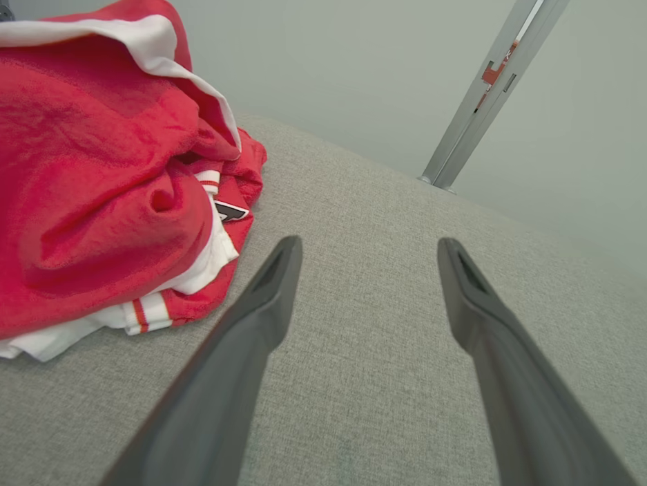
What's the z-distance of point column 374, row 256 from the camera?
10.8 inches
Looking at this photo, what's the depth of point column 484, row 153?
26.4 inches
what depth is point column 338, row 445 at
6.8 inches
